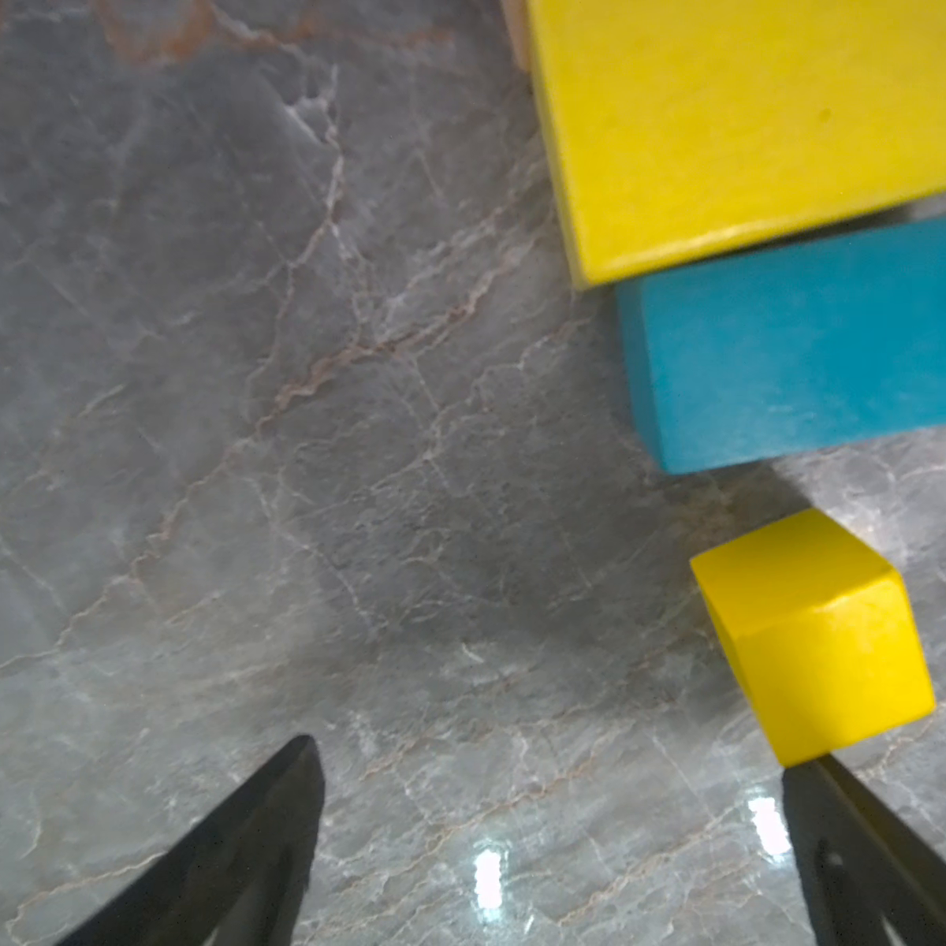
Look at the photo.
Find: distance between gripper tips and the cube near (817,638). 5.1 centimeters.
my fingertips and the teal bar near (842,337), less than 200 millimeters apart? Yes.
